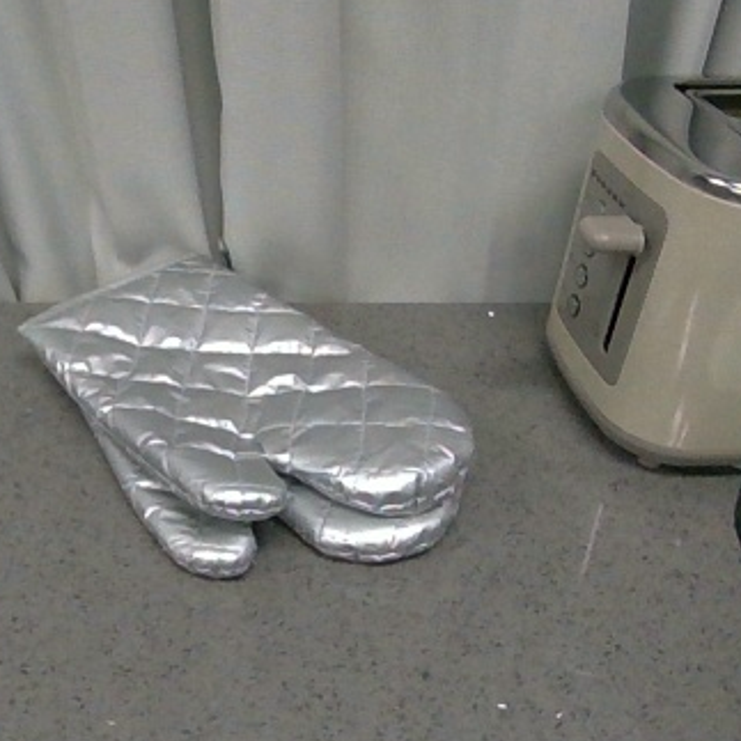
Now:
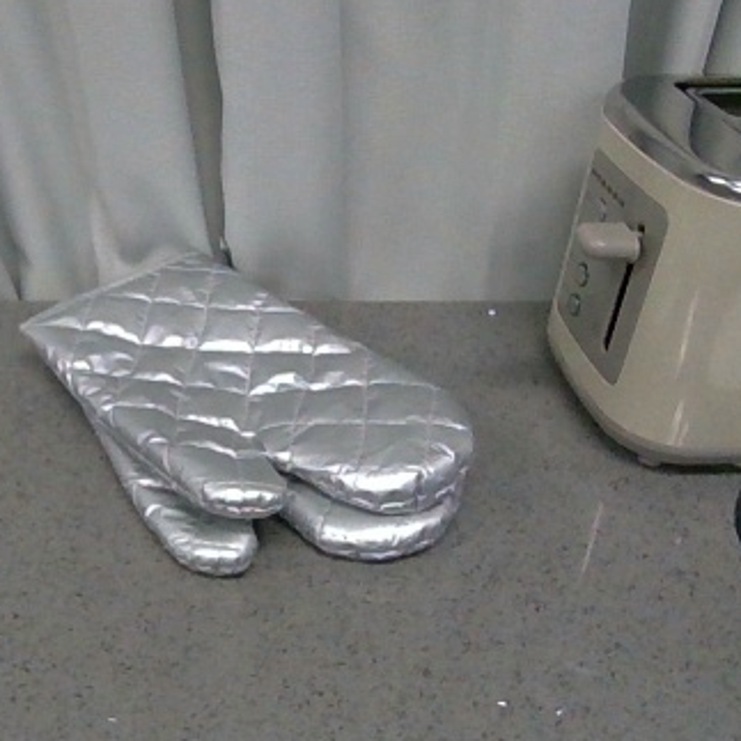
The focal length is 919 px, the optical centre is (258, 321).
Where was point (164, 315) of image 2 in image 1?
[162, 316]
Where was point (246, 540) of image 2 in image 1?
[245, 542]
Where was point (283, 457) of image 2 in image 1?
[282, 459]
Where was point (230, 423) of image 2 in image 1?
[229, 424]
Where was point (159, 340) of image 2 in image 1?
[158, 342]
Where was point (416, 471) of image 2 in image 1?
[415, 473]
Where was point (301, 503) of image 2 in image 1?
[300, 505]
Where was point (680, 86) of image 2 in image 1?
[679, 87]
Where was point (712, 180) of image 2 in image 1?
[711, 181]
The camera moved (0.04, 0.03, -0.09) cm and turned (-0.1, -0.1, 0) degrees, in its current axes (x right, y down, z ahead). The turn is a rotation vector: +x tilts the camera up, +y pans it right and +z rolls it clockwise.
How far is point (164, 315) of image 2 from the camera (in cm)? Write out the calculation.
Same point in image 1: (162, 316)
Lens distortion: small
With the camera's turn undone = (162, 316) rotated by (0.1, 0.1, 0) degrees = (164, 314)
Parallax in y = 314 - 315 = -1 px, too small to triangulate
Depth ≈ 59.3 cm
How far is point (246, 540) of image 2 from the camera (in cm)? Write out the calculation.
Same point in image 1: (245, 542)
Lens distortion: small
With the camera's turn undone = (245, 542) rotated by (0.1, 0.1, 0) degrees = (247, 540)
Parallax in x = 247 - 246 = 1 px, too small to triangulate
Depth ≈ 45.6 cm
